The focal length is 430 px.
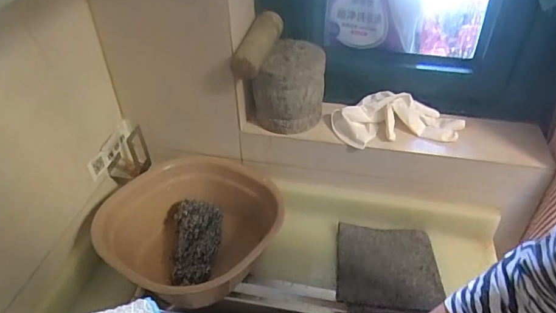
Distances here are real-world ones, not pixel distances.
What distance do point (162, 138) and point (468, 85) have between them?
0.49 m

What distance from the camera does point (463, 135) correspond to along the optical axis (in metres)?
0.62

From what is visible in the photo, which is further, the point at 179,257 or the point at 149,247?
the point at 149,247

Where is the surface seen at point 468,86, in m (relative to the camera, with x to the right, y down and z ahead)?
(0.300, -0.110, 0.664)

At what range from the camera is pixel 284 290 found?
60.5 cm

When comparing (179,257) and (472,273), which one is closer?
(179,257)

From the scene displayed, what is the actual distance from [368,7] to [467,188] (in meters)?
0.32

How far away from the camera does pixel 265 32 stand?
58.4 centimetres

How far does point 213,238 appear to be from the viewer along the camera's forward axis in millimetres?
632

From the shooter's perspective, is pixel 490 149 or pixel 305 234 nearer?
pixel 490 149

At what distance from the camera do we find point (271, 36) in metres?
0.58

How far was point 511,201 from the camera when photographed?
24.55 inches

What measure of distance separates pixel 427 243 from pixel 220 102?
37.8 centimetres

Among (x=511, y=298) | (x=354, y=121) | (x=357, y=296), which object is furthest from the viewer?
(x=354, y=121)

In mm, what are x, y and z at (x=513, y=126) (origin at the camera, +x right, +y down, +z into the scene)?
(363, -46, 651)

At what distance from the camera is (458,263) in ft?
2.22

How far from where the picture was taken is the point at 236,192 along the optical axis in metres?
0.67

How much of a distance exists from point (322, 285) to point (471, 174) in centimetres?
26.9

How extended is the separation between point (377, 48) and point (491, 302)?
1.406ft

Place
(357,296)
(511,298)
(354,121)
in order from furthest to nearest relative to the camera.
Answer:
(354,121) > (357,296) > (511,298)

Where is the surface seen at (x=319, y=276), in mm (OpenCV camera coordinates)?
(61, 175, 629)

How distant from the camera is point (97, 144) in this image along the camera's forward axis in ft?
2.06

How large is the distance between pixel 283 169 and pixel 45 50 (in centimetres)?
36.1
